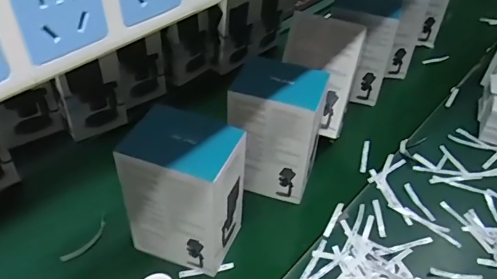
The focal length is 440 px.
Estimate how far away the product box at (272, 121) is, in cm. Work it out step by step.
Edge pixels: (282, 62), (256, 193)
Real size ≈ 24.4 cm
Size in pixels = √((282 − 256)² + (193 − 62)²) = 134 px
Depth = focal length × real size ÷ size in pixels = 440 × 24.4 ÷ 134 = 80.1 cm
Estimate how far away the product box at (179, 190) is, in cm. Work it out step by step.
Edge pixels: (182, 109), (182, 266)
Real size ≈ 24.4 cm
Size in pixels = 266 − 109 = 157 px
Depth = focal length × real size ÷ size in pixels = 440 × 24.4 ÷ 157 = 68.4 cm
